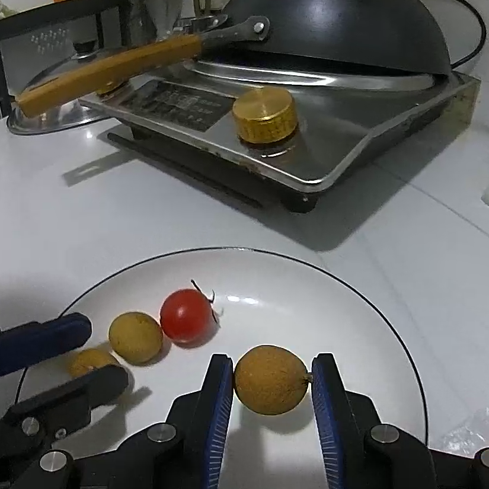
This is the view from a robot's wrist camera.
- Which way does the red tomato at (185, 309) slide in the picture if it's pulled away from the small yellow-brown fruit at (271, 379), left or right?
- Left
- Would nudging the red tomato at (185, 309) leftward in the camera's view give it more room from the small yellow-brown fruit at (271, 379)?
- Yes
